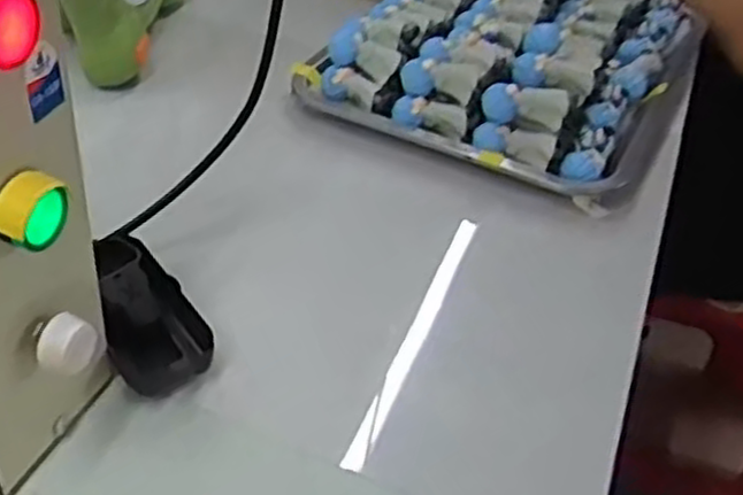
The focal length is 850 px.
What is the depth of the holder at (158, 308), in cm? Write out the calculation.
Edge pixels: (93, 241), (190, 381)
Real span ≈ 9.3 cm
Apparent span = sqrt((190 - 93)^2 + (381 - 241)^2) = 170 px
Depth = focal length * real span / apparent span = 850 * 9.3 / 170 = 46.5 cm
